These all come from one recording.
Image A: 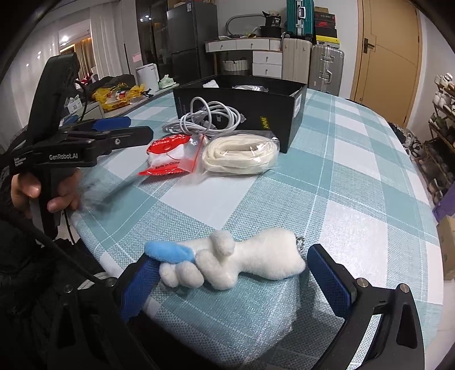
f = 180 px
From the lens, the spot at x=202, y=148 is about 200 millimetres away.
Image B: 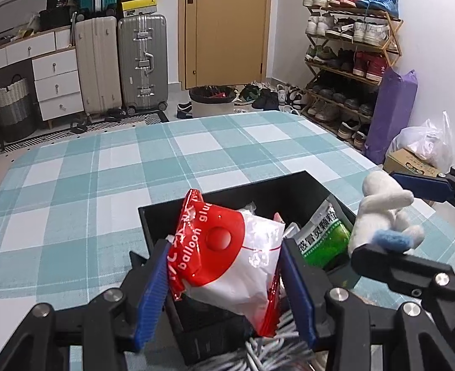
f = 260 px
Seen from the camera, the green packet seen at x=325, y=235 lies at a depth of 225 millimetres.
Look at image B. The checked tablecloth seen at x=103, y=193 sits 336 millimetres from the camera.
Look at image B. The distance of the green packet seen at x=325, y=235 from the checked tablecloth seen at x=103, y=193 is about 292 millimetres.
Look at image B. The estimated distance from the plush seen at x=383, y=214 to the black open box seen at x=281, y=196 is 140 millimetres.
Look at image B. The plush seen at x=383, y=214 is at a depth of 132 millimetres.
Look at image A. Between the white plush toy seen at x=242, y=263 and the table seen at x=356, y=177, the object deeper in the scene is the table.
